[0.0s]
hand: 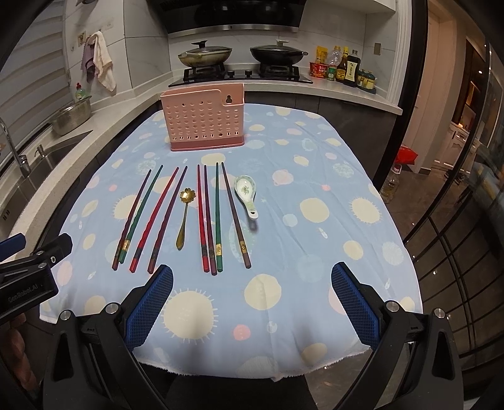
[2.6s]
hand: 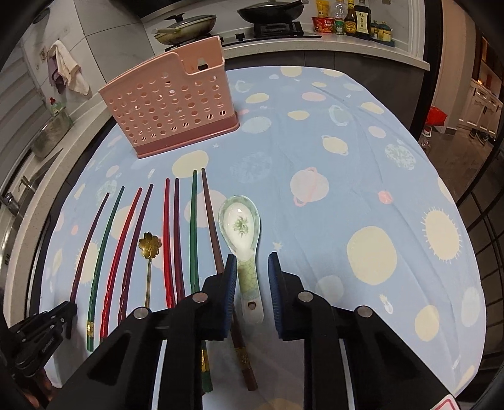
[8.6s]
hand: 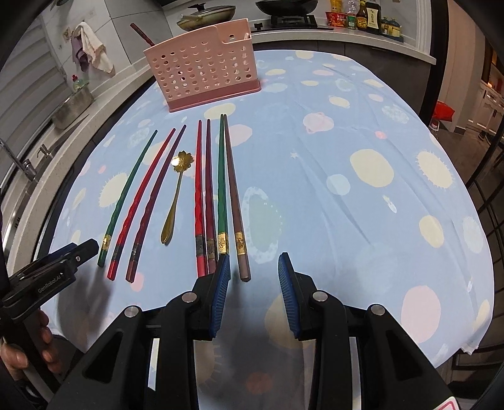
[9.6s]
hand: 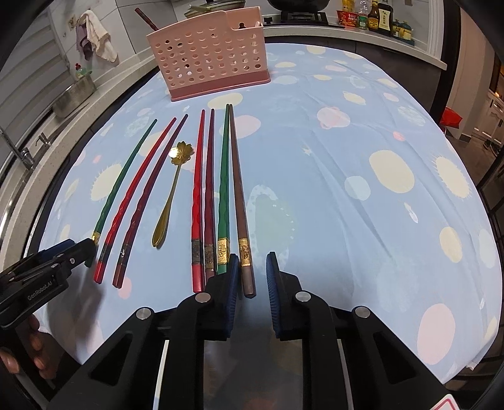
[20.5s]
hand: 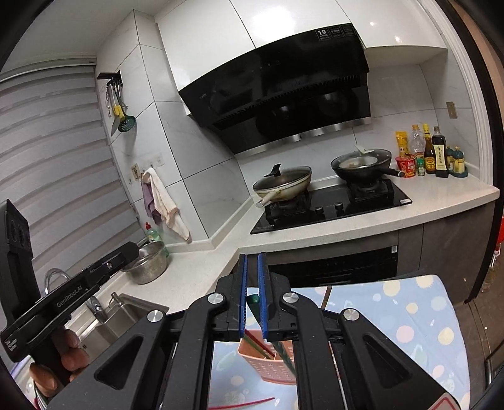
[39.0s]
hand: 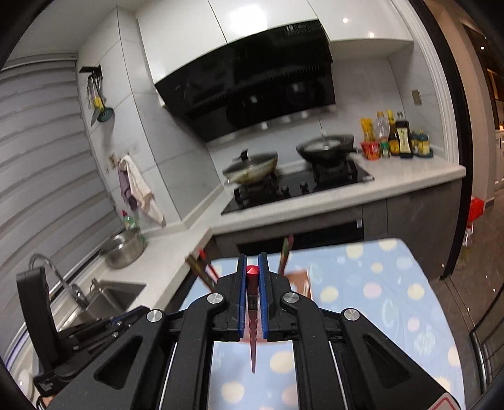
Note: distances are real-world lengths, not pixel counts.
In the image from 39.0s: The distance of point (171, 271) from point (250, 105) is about 948 mm.
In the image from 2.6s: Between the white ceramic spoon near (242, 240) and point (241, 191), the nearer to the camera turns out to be the white ceramic spoon near (242, 240).
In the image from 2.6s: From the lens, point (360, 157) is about 207 mm away.
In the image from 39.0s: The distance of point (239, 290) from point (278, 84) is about 1084 mm.
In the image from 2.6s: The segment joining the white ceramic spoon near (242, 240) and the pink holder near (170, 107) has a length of 205 mm.
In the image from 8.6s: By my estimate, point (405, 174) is 163 mm from the camera.
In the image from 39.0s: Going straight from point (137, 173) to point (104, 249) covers 435 mm.
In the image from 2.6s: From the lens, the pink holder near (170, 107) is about 222 mm away.
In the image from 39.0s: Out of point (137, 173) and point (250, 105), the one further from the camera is point (250, 105).
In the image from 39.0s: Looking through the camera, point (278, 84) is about 883 mm away.
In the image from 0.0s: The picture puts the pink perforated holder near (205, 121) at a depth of 388 mm.
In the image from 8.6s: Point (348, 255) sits 135 mm from the camera.
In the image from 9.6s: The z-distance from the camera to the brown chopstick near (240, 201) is 153 mm.
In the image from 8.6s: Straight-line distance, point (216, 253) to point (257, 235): 37 mm.
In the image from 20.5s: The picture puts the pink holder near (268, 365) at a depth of 258 mm.
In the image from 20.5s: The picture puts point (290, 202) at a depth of 1001 mm.
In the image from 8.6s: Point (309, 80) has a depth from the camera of 305 mm.
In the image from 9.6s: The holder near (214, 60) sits 233 mm from the camera.
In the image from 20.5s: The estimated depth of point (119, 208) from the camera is 925 mm.
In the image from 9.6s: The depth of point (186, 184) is 174 mm.
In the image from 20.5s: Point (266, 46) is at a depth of 591 mm.
